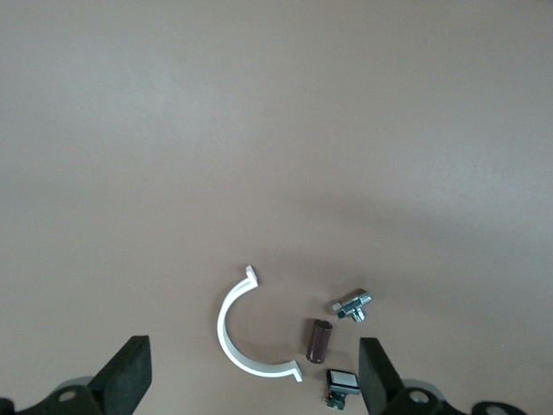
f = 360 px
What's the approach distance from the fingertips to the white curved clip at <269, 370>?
37.5 centimetres
